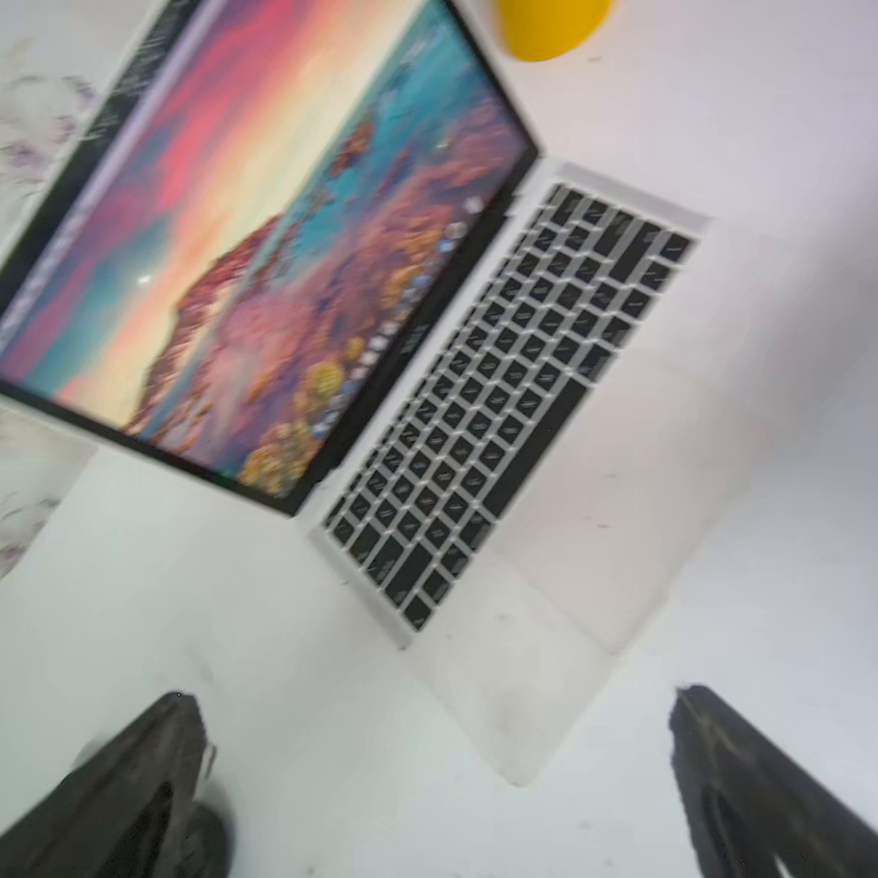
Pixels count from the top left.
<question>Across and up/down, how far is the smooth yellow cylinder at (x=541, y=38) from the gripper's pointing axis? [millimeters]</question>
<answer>74 millimeters to the right and 165 millimeters up</answer>
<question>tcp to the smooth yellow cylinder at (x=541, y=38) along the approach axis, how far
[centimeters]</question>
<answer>37.4 centimeters</answer>
